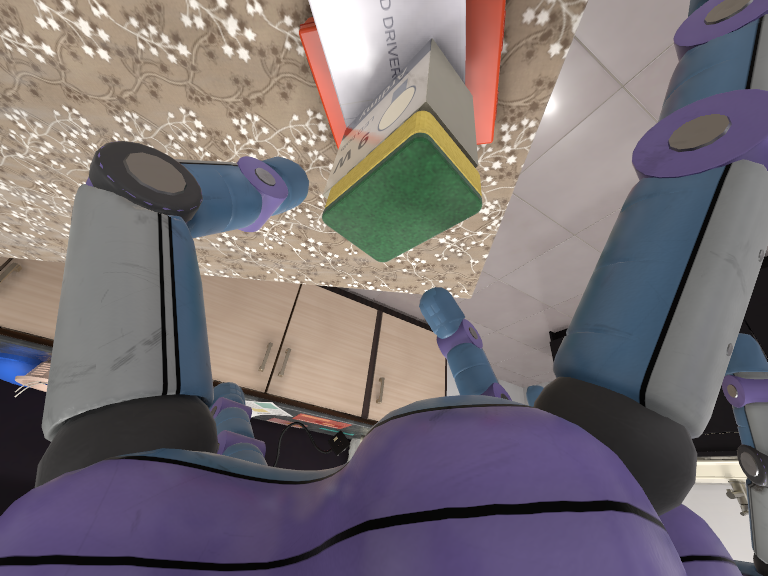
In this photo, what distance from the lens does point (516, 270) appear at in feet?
5.578

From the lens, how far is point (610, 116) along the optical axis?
40.04 inches

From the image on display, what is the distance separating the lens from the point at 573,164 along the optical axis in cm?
116.6

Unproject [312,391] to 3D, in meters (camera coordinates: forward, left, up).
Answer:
(1.615, 0.370, -0.536)

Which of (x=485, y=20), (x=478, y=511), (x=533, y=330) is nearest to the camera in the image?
(x=478, y=511)

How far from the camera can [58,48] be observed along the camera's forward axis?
13.13 inches

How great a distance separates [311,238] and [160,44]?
292 mm

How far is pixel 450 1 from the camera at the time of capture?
0.214 metres

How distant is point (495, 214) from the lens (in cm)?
44.6

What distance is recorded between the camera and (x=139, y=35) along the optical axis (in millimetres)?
314

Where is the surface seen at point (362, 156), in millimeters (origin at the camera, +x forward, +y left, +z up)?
(215, 15, 91)

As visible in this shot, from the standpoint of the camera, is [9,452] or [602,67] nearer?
[602,67]

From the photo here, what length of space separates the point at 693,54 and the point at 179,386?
0.429 ft

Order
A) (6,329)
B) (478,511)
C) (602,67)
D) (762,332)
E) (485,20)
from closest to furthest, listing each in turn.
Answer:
(478,511)
(485,20)
(602,67)
(6,329)
(762,332)

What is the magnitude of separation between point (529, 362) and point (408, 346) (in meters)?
1.262

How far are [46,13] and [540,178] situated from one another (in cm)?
133.5

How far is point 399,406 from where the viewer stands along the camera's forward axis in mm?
1832

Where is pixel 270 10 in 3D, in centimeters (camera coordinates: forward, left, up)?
(28.4, 10.4, 25.3)

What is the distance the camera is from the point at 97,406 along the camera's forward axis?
46 mm

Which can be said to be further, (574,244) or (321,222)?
(574,244)

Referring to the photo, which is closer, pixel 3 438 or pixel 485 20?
pixel 485 20

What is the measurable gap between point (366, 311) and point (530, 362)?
1584 millimetres

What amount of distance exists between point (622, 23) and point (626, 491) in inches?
48.75
